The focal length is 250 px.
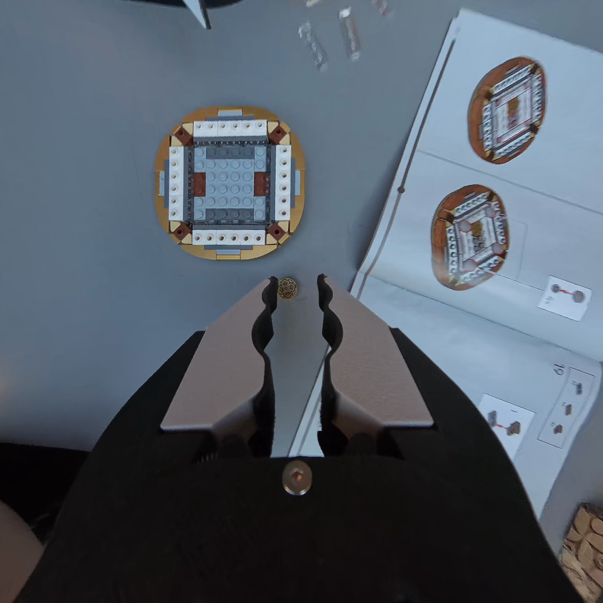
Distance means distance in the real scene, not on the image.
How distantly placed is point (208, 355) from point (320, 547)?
0.059m

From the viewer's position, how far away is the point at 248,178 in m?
0.164

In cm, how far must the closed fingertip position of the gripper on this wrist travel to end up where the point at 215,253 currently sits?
6.0

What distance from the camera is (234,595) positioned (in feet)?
0.122

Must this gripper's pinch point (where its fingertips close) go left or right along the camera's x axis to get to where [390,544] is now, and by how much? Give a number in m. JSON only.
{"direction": "right", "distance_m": 0.016}

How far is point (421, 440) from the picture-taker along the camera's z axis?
0.060 metres

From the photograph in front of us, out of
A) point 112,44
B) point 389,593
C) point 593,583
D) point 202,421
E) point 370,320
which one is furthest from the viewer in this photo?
point 112,44

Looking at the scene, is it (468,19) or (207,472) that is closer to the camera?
(207,472)

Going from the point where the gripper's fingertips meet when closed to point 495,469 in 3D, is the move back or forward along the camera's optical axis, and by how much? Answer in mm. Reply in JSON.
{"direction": "back", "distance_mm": 98}

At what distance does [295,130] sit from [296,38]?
0.064m

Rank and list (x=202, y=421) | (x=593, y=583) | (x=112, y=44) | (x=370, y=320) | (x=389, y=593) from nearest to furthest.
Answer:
1. (x=389, y=593)
2. (x=202, y=421)
3. (x=370, y=320)
4. (x=593, y=583)
5. (x=112, y=44)

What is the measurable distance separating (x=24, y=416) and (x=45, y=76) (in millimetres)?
253

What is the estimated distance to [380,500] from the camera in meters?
0.047

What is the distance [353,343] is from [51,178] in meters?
0.250

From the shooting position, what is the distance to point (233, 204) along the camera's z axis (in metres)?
0.165

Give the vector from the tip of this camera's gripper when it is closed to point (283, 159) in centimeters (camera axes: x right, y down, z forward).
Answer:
(-1.0, -7.8, 0.9)

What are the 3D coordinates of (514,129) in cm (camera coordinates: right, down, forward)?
(14.6, -11.7, 17.3)

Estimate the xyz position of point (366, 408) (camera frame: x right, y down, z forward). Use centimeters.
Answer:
(1.7, 2.8, 6.7)

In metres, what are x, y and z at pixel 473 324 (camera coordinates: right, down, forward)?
(0.119, 0.016, 0.175)

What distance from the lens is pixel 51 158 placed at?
0.188m

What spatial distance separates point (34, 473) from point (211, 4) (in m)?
0.347

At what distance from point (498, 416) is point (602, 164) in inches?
7.25

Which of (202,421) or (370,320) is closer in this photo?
(202,421)

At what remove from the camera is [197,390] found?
7.2 cm

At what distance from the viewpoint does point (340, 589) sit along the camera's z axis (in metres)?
0.038

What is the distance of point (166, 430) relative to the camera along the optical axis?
0.063 m

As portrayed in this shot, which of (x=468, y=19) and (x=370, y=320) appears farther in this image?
(x=468, y=19)
